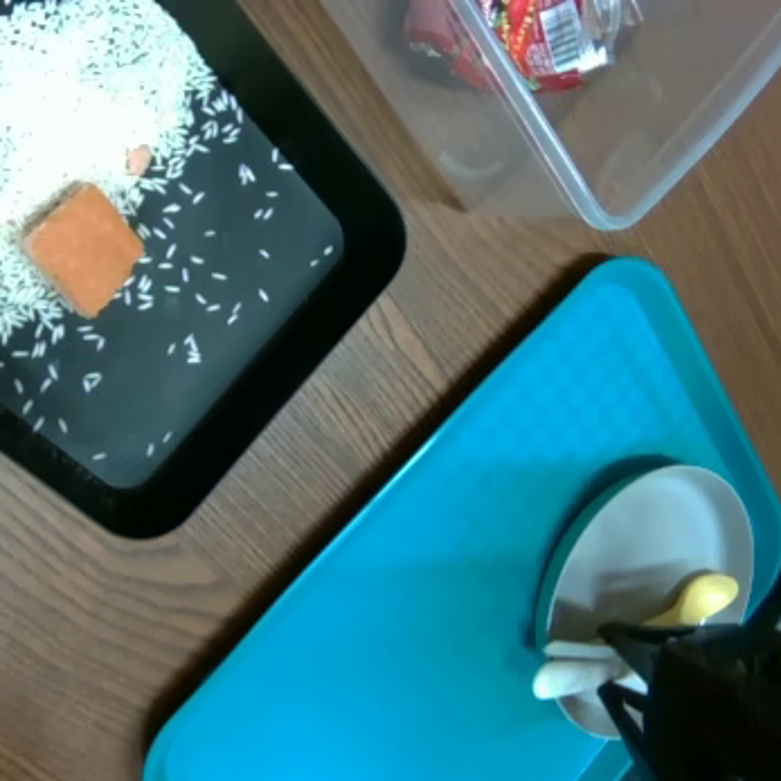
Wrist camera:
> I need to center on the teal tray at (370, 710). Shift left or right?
right
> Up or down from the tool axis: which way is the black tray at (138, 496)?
down
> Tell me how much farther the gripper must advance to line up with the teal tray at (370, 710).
22.6 centimeters
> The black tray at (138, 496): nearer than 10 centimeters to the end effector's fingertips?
no
